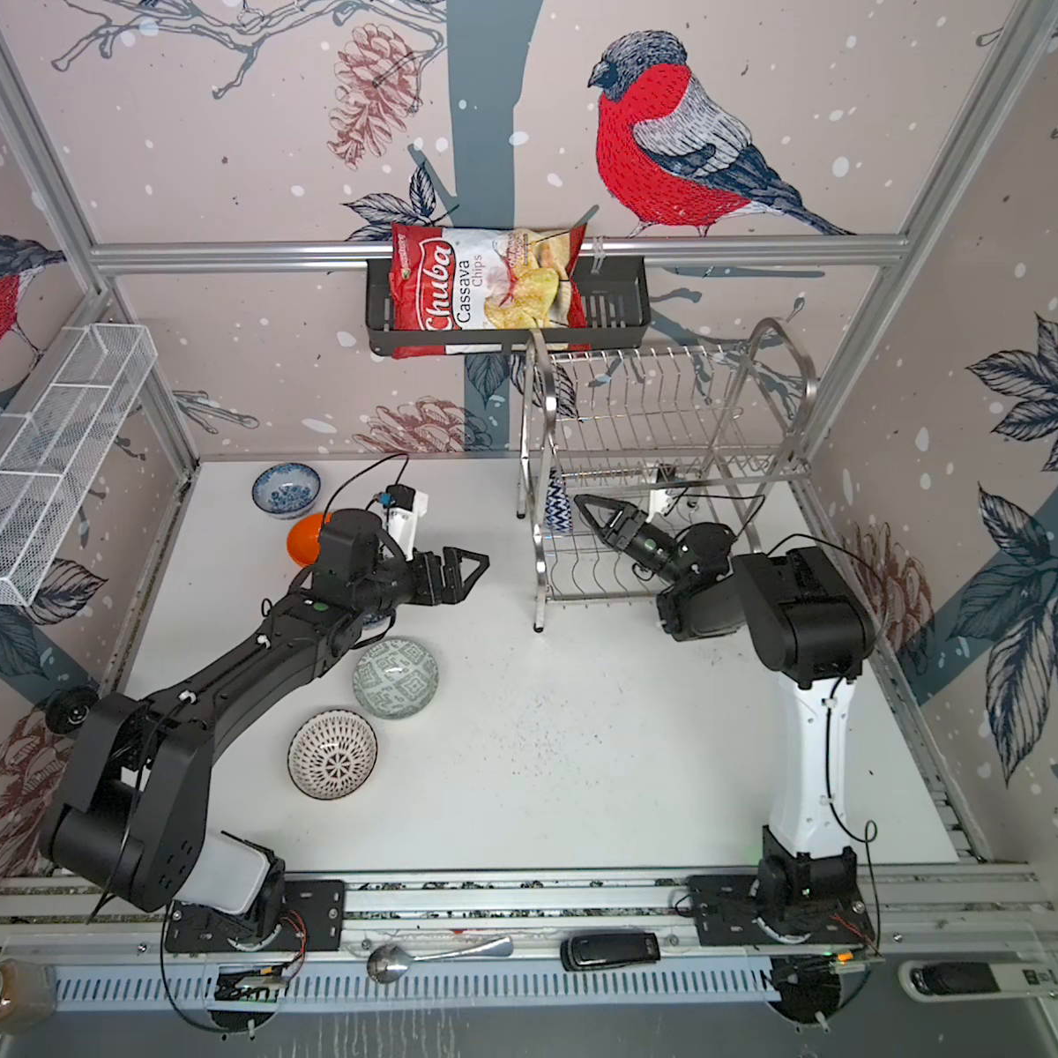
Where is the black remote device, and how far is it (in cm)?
(604, 950), 68.8 cm
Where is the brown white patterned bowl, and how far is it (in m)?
(331, 753), 0.860 m
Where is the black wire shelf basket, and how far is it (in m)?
(609, 331), 0.964 m
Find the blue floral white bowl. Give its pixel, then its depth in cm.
(286, 489), 117.7 cm
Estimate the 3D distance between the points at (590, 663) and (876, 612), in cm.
50.7
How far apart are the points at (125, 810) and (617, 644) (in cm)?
72.4
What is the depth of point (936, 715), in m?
0.928
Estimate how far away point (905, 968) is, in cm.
70.2
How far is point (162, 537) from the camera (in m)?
1.191
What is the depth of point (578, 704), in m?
0.918
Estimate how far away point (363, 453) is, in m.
1.290
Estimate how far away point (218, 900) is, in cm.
58.9
